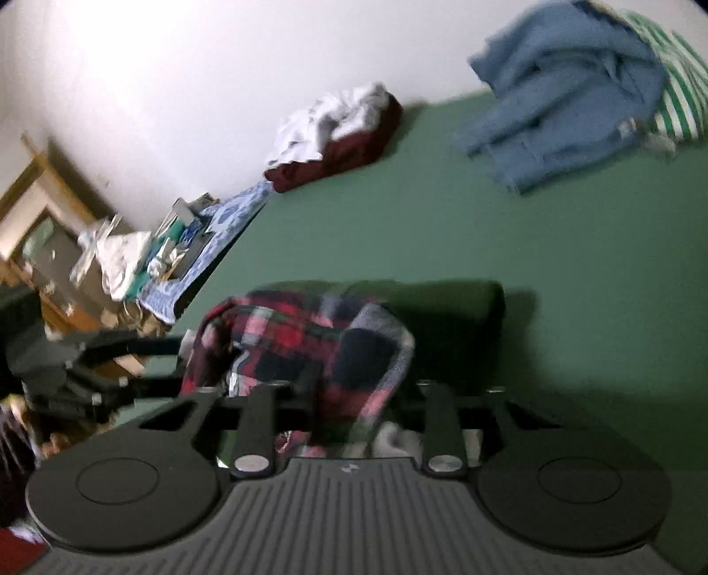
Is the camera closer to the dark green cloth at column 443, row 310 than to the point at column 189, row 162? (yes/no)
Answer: yes
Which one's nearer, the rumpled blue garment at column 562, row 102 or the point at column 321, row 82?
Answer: rumpled blue garment at column 562, row 102
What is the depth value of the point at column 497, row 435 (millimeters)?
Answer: 67
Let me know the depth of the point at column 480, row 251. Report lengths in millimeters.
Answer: 260
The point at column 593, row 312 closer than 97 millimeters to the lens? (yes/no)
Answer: no
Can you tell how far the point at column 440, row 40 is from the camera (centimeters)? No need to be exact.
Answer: 43
